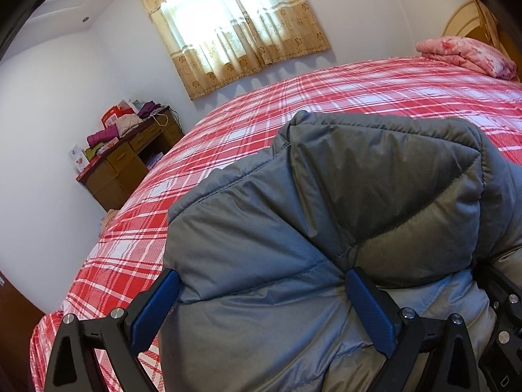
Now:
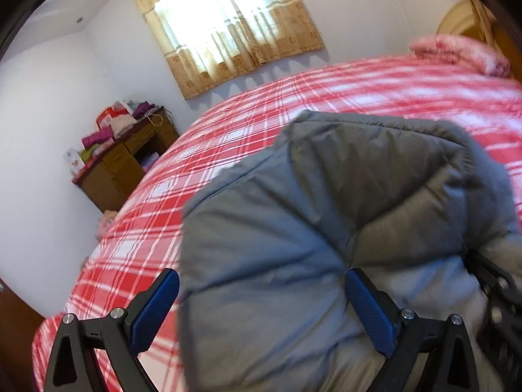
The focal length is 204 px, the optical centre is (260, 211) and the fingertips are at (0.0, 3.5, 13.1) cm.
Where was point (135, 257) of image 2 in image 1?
[130, 257]
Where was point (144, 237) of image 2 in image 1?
[140, 237]
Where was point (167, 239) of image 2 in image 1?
[161, 241]
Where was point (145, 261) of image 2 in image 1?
[139, 262]
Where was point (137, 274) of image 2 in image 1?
[130, 275]
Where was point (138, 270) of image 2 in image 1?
[131, 271]
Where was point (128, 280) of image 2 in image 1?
[121, 280]
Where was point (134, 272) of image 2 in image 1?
[127, 273]
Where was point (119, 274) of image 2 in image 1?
[113, 274]
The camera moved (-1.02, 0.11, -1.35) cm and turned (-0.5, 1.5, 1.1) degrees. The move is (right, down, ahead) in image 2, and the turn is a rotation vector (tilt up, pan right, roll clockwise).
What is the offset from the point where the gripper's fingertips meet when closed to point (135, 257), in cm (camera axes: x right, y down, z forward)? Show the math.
In image 1: (130, 257)
Lens distortion: too large to triangulate
Estimated depth ≈ 26.4 cm
Right of the camera ≈ -19.2 cm
Down from the camera ≈ 7.1 cm
Offset = (right, down, depth) - fingertips = (-19.2, 7.1, 26.4) - (0.0, 3.5, 13.1) = (-19.2, 3.6, 13.3) cm
Between the fingers? no
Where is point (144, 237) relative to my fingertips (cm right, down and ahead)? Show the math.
In image 1: (140, 237)
Lens distortion: too large to triangulate
Estimated depth ≈ 29.3 cm
Right of the camera ≈ -19.0 cm
Down from the camera ≈ 4.3 cm
Offset = (right, down, depth) - fingertips = (-19.0, 4.3, 29.3) - (0.0, 3.5, 13.1) = (-19.0, 0.8, 16.2) cm
Between the fingers? no
